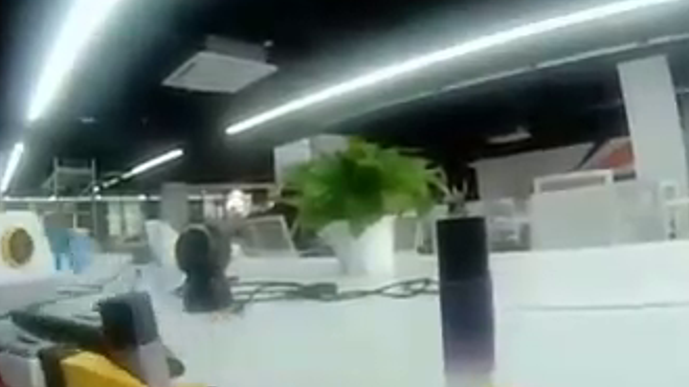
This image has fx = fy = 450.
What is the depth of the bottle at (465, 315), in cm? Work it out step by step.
Actual size ≈ 2.9 cm
Opposite edges: (439, 317), (492, 314)
Size in pixels = √((492 - 439)² + (317 - 314)²) = 53 px
Distance from the camera = focal length × actual size / size in pixels = 450 × 2.9 / 53 = 24.6 cm
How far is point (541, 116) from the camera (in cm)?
509.4
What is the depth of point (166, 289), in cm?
85.5
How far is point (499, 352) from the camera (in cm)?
35.4
